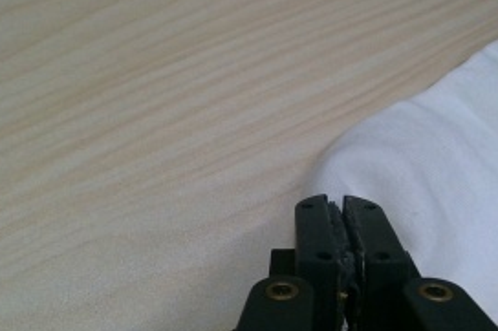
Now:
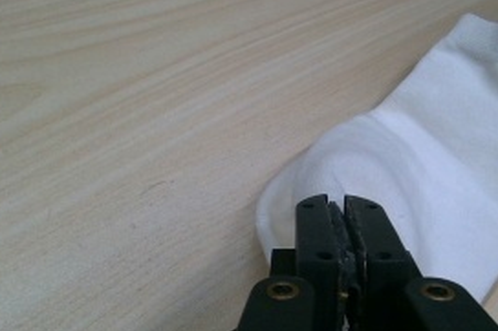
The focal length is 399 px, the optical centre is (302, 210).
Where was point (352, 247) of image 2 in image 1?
on the gripper
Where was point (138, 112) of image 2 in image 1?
hidden
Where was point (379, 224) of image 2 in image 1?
on the gripper
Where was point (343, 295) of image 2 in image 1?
on the gripper
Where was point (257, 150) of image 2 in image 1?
out of view
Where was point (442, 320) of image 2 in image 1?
on the gripper
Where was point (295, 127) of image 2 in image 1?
out of view
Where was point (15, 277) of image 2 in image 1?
out of view
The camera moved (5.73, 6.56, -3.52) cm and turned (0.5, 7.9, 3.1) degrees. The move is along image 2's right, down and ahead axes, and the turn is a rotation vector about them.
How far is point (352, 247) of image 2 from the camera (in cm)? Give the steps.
In image 1: it moves with the camera, so can't triangulate
Estimated depth ~ 8.8 cm
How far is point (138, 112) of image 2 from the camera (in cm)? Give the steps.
In image 1: hidden, so can't triangulate
Estimated depth ~ 15.1 cm
